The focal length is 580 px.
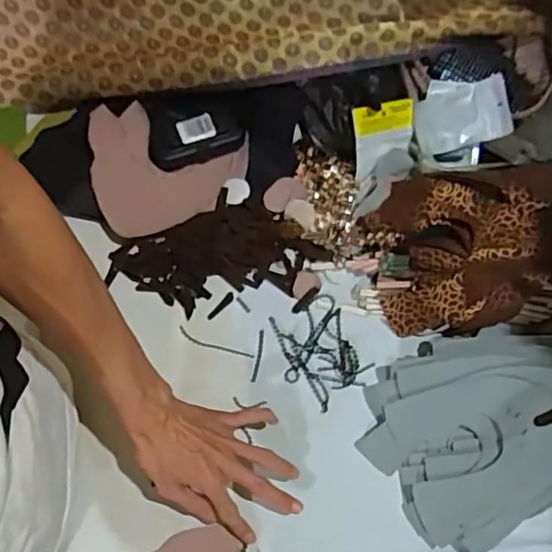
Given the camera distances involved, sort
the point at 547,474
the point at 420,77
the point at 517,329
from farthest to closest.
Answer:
the point at 420,77, the point at 517,329, the point at 547,474

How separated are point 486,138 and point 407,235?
151mm

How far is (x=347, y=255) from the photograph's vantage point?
0.699 meters

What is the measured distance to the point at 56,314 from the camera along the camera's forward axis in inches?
16.90

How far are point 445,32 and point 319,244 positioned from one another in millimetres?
275

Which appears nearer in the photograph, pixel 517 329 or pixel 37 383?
pixel 37 383

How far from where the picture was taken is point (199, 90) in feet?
2.401

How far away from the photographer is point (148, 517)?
574 mm

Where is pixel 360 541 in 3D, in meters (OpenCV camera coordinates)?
(0.090, 0.281, 0.591)

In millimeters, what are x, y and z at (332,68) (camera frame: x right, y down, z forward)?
(62, -229, 714)

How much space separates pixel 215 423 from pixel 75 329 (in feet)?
0.622

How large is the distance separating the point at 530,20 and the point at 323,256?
0.359 m

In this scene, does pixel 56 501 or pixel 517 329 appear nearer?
pixel 56 501

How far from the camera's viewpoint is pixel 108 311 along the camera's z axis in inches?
18.03

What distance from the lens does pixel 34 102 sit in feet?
2.342

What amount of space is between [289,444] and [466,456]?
0.187 meters

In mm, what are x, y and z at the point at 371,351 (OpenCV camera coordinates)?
(108, 90, 675)

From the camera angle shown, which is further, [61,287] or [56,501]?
[56,501]

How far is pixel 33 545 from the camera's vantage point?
43.8 centimetres

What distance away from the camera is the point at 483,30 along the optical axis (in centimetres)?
73.0

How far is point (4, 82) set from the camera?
0.703 metres

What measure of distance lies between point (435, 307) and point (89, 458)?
15.93 inches

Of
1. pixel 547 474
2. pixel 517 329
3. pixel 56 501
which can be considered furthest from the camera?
pixel 517 329
